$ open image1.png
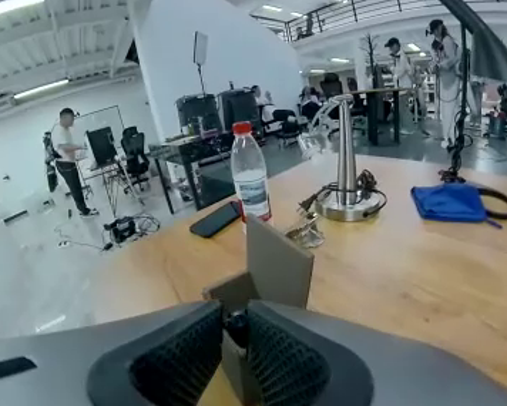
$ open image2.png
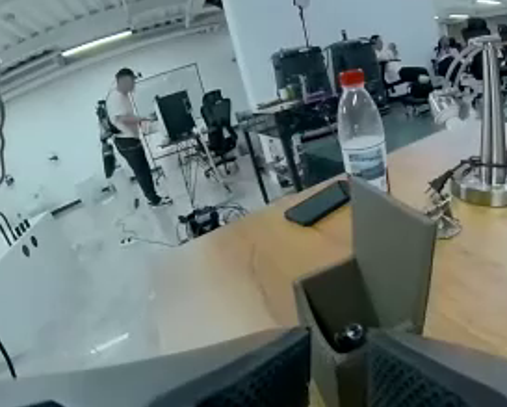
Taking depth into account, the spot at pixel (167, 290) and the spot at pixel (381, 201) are 40 cm apart.
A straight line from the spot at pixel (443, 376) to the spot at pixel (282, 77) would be 322 cm long.
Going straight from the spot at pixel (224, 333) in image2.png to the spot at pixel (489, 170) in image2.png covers 47 cm.
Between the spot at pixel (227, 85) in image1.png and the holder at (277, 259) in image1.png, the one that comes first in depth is the holder at (277, 259) in image1.png.
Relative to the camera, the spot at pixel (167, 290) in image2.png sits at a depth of 46 cm.
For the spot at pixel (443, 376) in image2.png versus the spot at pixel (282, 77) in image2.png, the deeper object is the spot at pixel (282, 77) in image2.png.
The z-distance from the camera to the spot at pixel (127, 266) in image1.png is 41 cm.
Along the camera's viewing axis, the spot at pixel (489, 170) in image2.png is 35 cm out.
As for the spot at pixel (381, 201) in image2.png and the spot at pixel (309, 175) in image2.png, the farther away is the spot at pixel (309, 175) in image2.png.
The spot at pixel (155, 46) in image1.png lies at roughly 243 cm from the camera.
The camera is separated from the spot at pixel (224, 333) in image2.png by 33 cm.
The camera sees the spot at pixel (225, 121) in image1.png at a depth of 332 cm.
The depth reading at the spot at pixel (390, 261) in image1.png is 32 cm.
